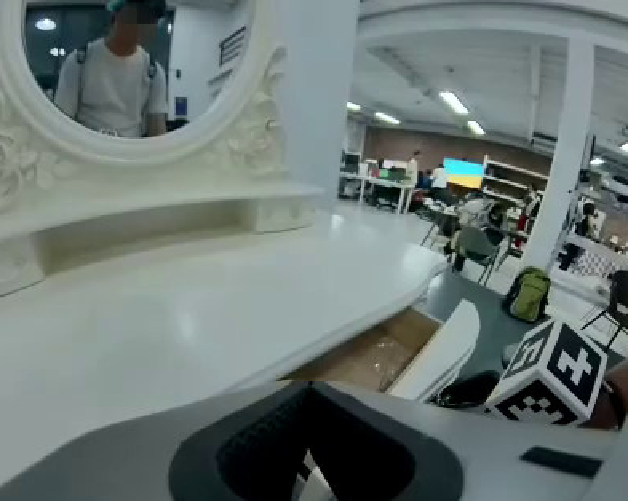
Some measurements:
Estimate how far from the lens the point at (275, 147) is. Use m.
I'd say 0.56 m.

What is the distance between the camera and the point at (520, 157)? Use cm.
About 399 cm from the camera.

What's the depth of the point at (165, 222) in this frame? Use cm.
Roughly 43 cm.

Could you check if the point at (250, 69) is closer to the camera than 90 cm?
yes

